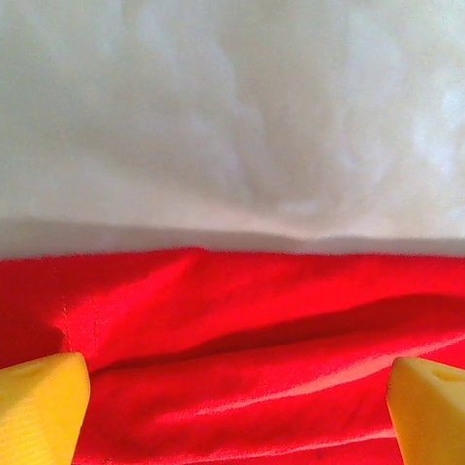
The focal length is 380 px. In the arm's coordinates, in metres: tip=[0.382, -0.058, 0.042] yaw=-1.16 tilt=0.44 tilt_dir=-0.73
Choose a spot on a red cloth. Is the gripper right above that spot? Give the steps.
Red cloth: pixel (237, 358)
Spot straight below the gripper: (211, 335)
Gap right in the picture ≈ 0.007 m
Gap up in the picture ≈ -0.009 m
Picture right, in the arm's axes = (cos(yaw), sin(yaw)) = (cos(-1.16), sin(-1.16)) = (0.399, -0.917)
Picture up, in the arm's axes = (-sin(yaw), cos(yaw)) = (0.917, 0.399)
Move = gap right × picture right + gap up × picture up = 0.007 × (0.399, -0.917) + (-0.009) × (0.917, 0.399) = (-0.005, -0.010) m
Target = tip + move = (0.382, -0.058) + (-0.005, -0.010) = (0.377, -0.068) m
Distance to move = √((-0.005)² + (-0.010)²) = 0.011 m
Lined up (within 0.02 m)? 0.011 < 0.02, so yes
